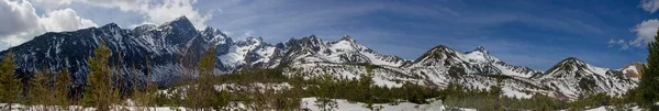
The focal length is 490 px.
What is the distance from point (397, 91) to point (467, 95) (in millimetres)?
11301

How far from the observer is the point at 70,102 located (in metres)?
10.9

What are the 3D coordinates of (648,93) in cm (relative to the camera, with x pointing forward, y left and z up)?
(2705, -1777, -214)

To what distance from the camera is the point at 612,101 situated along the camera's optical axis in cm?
3006

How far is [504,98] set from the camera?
3712cm

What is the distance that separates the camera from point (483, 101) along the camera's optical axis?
3569cm

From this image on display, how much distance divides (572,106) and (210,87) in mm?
27154

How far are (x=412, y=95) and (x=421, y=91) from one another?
556 cm

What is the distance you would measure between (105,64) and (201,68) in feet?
9.75

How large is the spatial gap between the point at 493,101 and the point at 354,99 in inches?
716

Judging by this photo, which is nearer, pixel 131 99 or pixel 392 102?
pixel 131 99

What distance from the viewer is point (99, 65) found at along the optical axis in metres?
10.3

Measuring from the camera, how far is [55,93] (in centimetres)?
1056

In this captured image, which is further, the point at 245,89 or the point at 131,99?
the point at 245,89

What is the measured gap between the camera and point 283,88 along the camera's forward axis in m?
17.5

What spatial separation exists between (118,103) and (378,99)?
4532 cm

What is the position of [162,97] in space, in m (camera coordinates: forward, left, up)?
(42.75, 14.74, -3.67)

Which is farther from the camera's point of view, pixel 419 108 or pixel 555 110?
pixel 419 108

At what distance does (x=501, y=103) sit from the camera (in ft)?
114

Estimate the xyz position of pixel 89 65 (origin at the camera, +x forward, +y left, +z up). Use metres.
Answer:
(10.52, 5.20, -0.21)

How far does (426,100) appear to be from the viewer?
198 feet

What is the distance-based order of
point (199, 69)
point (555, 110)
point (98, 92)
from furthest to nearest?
point (555, 110) > point (199, 69) > point (98, 92)

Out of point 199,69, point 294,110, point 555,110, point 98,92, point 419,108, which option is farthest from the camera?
point 419,108
